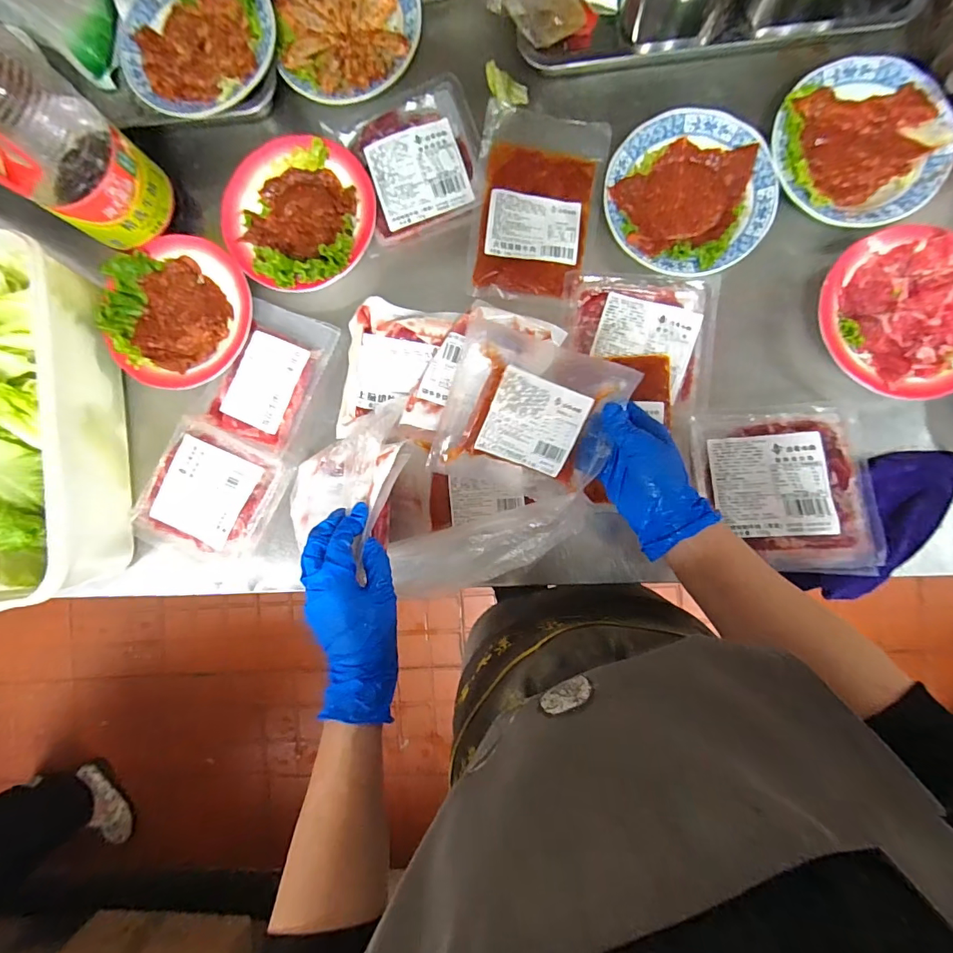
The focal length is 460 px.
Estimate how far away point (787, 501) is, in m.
0.435
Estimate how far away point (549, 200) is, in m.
0.475
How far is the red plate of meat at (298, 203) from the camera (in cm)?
49.1
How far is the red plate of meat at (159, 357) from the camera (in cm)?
50.2
